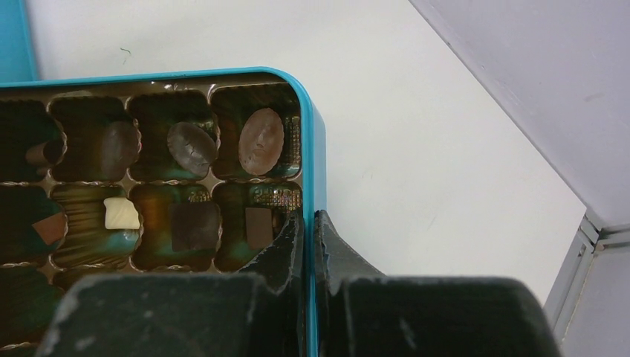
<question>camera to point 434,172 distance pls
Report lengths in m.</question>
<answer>0.39 m</answer>
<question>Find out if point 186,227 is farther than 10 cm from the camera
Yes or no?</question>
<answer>yes</answer>
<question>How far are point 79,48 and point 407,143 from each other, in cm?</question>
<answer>35 cm</answer>
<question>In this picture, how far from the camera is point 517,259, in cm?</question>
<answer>39 cm</answer>
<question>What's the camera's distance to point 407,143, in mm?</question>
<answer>387 mm</answer>
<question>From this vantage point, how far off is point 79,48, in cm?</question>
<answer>28 cm</answer>
